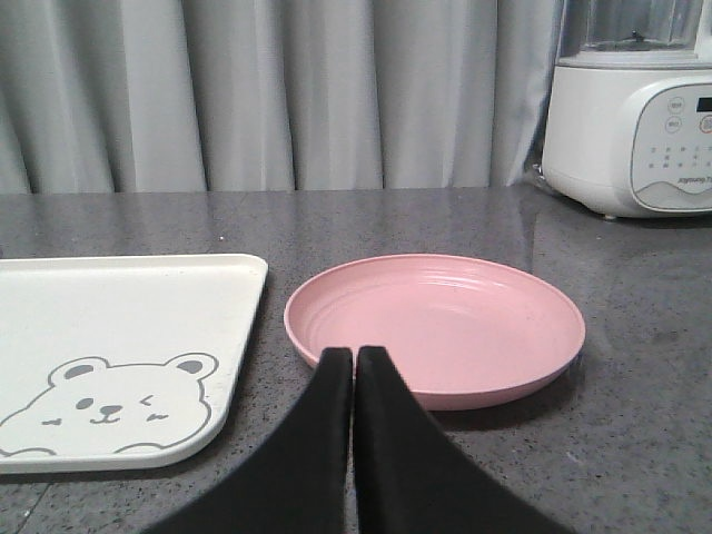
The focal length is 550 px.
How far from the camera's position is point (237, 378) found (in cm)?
33.0

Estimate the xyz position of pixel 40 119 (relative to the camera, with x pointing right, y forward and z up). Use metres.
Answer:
(-0.439, 0.775, 0.183)

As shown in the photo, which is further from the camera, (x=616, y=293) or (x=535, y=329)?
(x=616, y=293)

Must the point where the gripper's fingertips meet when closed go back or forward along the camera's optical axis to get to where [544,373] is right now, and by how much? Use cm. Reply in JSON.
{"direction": "forward", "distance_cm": 18.3}

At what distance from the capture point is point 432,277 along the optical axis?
46.2 centimetres

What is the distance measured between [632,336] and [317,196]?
0.47m

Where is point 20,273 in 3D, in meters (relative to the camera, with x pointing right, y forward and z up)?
(-0.305, 0.506, -0.020)

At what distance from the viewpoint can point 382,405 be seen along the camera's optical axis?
3.59 inches

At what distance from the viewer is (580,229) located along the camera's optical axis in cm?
61.4

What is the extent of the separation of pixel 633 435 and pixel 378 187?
0.56 meters

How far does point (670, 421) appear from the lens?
30.9 centimetres

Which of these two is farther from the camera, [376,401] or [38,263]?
[38,263]

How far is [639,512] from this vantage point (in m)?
0.25

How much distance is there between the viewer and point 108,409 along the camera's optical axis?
31.7 centimetres

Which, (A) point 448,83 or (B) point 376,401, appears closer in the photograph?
(B) point 376,401

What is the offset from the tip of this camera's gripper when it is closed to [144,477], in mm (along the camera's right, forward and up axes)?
(-104, 153, -81)

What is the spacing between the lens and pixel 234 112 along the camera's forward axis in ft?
2.53

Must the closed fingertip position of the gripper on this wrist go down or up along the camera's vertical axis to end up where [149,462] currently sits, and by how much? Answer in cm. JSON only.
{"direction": "down", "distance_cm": 7.3}

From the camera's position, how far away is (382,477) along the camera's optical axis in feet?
0.23

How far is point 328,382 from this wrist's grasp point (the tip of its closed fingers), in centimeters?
2.3

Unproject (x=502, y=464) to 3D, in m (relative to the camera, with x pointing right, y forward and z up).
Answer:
(0.073, 0.278, -0.107)

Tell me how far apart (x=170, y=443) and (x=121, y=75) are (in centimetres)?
61.0

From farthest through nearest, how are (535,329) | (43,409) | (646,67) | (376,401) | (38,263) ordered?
(646,67) → (38,263) → (535,329) → (43,409) → (376,401)

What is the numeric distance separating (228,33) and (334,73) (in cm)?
14.7

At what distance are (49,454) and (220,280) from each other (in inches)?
8.55

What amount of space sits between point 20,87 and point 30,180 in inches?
5.16

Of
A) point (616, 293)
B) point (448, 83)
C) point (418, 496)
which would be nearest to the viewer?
point (418, 496)
